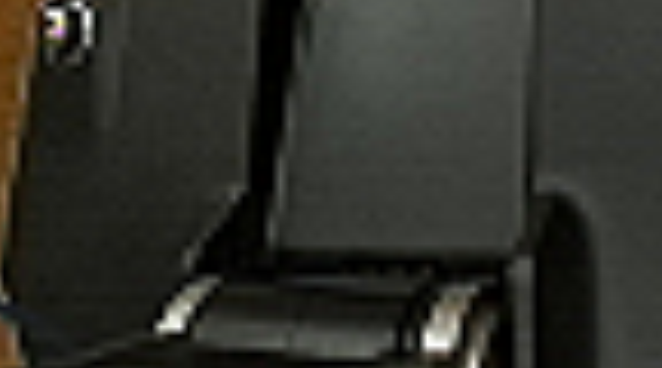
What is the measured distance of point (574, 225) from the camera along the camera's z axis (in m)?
0.432

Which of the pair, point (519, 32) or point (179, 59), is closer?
point (519, 32)

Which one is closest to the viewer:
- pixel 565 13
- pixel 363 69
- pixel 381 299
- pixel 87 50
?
pixel 381 299

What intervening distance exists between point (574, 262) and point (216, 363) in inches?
7.56

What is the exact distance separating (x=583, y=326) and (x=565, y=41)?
0.501ft

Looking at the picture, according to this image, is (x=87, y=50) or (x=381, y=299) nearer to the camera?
(x=381, y=299)

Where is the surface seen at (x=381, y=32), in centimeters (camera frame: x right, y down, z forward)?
(3.3, -9.9, 53.5)

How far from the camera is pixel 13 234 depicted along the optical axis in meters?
0.657

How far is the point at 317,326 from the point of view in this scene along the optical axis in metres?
0.390

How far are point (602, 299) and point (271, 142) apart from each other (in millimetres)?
238

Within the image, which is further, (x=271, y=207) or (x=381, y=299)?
(x=271, y=207)

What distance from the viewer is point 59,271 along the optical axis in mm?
624

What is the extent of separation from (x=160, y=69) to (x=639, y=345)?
1.193ft

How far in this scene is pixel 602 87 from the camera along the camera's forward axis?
0.434 m

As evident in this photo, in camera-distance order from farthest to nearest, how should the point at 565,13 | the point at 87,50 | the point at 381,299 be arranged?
1. the point at 87,50
2. the point at 565,13
3. the point at 381,299

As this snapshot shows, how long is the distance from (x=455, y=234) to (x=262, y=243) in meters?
0.132

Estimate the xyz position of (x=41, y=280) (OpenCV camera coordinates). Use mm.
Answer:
(-212, 70, 633)

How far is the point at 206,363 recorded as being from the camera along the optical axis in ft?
1.167

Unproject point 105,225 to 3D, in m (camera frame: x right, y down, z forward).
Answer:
(-0.159, 0.029, 0.606)

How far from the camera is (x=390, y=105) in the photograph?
527 millimetres

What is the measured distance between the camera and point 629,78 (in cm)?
42.8

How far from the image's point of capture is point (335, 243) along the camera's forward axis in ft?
1.742

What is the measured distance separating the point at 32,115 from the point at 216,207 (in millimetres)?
202
